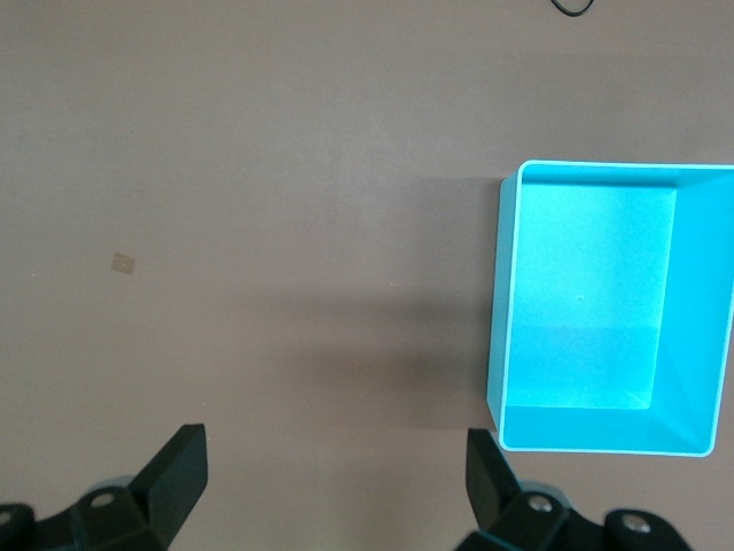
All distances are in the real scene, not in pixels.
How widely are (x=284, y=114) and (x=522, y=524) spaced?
0.538 metres

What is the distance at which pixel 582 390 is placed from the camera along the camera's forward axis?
58.7cm

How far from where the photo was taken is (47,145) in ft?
1.840

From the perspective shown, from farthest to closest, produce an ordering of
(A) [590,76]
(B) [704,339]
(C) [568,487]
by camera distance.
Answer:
(C) [568,487] > (A) [590,76] > (B) [704,339]

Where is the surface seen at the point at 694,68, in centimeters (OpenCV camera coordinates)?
(39.1, -25.2, 53.0)

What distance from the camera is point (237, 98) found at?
1.796 feet

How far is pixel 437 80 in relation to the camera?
539 millimetres

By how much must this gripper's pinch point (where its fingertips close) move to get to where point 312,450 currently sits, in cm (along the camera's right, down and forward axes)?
(-6.8, 18.0, 44.8)

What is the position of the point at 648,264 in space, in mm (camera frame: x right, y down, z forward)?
(356, -16, 562)

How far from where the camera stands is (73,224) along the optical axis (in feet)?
1.885

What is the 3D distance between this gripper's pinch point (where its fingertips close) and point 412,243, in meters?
0.422

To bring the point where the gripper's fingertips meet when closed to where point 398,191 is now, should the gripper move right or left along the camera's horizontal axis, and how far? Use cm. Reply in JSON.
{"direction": "right", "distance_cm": 4.7}

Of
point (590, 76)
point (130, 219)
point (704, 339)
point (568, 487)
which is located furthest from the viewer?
point (568, 487)

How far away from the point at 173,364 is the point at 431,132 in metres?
0.456

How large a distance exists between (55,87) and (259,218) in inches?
11.85

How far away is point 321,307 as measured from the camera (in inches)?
22.95

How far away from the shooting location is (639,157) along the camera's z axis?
0.546 m

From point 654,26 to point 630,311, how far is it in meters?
0.346

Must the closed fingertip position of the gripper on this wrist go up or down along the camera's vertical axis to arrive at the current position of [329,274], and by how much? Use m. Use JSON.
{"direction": "up", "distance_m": 0.063}

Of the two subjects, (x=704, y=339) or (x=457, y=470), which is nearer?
(x=704, y=339)

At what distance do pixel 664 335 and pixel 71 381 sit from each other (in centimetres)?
79.5

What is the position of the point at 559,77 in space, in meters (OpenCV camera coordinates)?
(0.230, -0.243, 0.535)

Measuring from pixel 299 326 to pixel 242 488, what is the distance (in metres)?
0.251

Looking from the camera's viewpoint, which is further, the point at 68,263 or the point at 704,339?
the point at 68,263

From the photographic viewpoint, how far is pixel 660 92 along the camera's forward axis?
534 millimetres

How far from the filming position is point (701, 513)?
61.0cm
